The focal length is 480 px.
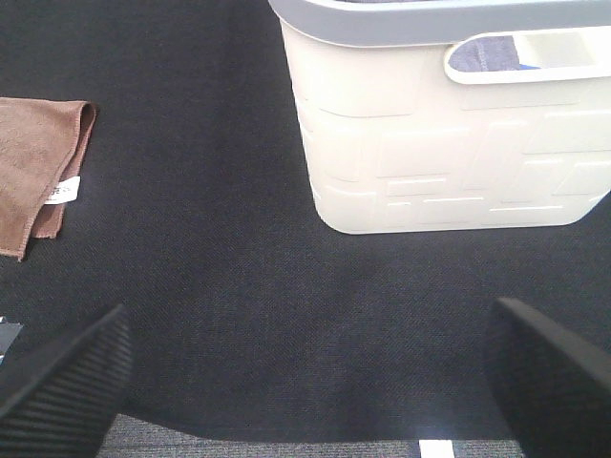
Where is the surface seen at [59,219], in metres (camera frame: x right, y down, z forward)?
(-0.205, 0.006, 0.401)

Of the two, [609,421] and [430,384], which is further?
[430,384]

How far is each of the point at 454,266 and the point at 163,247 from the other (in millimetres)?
230

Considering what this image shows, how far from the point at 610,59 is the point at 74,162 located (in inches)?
16.87

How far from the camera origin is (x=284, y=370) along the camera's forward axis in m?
0.330

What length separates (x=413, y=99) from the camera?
0.798ft

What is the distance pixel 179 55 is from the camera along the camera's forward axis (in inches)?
20.17

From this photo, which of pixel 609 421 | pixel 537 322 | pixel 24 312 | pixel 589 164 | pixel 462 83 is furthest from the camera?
pixel 24 312

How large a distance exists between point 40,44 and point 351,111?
1.433 feet

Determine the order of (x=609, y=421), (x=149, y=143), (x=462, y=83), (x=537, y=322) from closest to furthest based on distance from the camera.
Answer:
1. (x=609, y=421)
2. (x=537, y=322)
3. (x=462, y=83)
4. (x=149, y=143)

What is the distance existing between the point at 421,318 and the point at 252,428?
5.49 inches

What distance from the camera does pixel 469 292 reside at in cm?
35.8

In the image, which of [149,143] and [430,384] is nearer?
[430,384]

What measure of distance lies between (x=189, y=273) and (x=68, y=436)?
29.5 cm

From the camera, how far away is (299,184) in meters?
0.418

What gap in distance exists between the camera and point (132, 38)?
529 millimetres

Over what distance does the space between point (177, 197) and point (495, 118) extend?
26.6 centimetres

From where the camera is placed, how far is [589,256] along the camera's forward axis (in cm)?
37.1

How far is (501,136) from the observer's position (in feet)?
0.895

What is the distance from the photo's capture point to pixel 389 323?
346 mm

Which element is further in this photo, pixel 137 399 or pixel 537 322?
pixel 137 399

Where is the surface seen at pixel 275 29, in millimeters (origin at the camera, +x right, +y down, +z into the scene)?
(-34, -205, 535)

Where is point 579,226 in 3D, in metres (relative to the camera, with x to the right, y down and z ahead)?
(0.218, 0.011, 0.386)
